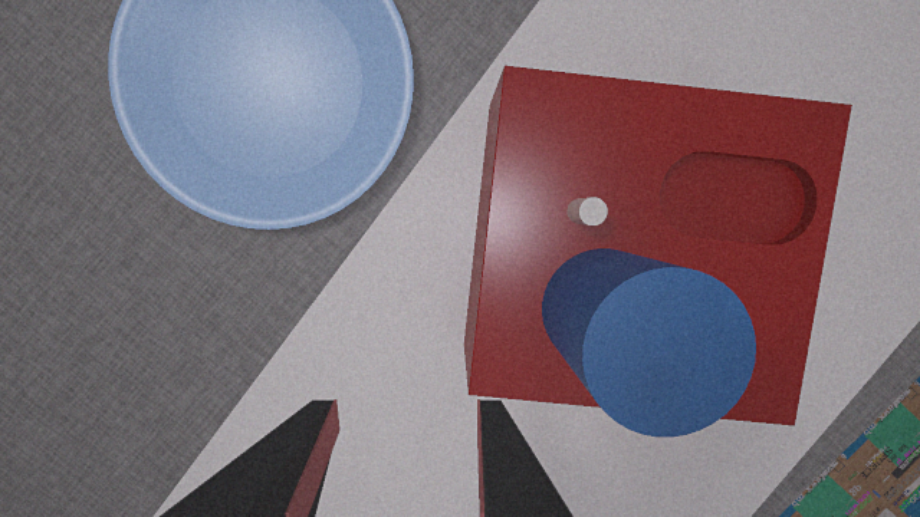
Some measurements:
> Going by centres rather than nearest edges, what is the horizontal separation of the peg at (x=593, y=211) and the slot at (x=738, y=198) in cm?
6.2 centimetres.
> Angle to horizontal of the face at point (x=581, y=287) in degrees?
90°.
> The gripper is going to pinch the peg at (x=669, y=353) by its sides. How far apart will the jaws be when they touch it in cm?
4.7 centimetres.
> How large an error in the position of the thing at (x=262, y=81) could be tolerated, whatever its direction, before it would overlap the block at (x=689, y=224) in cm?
3.9 centimetres.
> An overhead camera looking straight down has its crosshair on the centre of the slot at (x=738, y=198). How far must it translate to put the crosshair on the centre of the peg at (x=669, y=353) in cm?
6.7 centimetres.
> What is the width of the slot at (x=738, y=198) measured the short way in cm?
3.3 centimetres.
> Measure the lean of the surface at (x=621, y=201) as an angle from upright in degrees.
90°.
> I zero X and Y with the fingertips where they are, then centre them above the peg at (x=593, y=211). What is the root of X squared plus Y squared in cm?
7.4 centimetres.
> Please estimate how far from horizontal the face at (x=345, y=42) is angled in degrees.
1°.
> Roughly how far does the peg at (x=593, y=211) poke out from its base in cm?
1.8 centimetres.
